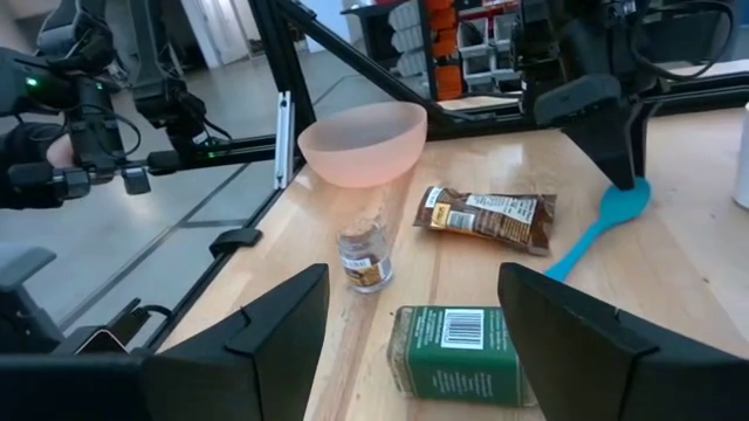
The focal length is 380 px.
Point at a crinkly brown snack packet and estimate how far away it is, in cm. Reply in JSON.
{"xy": [488, 219], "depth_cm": 34.5}
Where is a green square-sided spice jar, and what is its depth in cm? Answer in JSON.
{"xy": [454, 349], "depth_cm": 21.1}
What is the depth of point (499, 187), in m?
0.42
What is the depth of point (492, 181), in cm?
43.8
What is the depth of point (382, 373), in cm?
25.6
